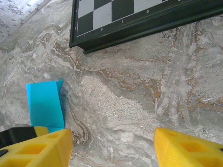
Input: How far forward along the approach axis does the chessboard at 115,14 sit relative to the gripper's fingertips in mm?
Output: 178 millimeters
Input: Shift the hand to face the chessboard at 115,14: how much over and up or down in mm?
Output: 5 millimeters to the right; 81 millimeters up
